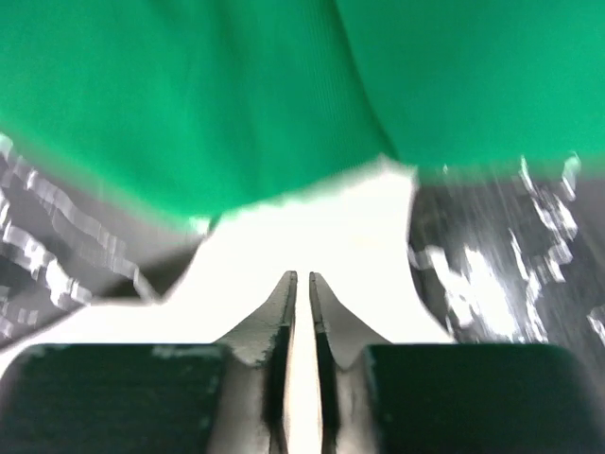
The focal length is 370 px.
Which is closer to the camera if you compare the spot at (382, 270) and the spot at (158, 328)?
I'd say the spot at (382, 270).
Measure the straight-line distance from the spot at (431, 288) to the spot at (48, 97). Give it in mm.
Just about 161 millimeters.
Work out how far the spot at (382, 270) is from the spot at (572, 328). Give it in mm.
About 106 millimeters apart.
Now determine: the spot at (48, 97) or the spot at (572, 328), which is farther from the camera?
The more distant is the spot at (572, 328).
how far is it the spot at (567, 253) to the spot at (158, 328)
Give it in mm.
roughly 212 millimeters
